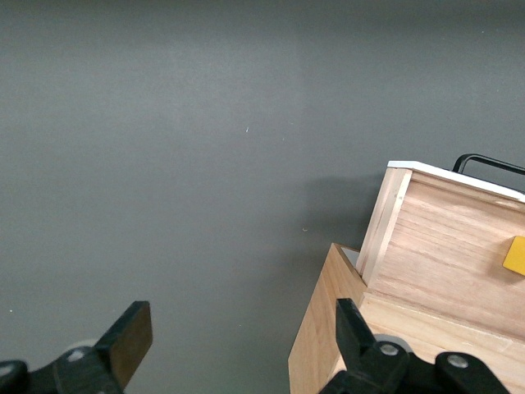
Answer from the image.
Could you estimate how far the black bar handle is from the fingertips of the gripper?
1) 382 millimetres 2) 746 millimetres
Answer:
1
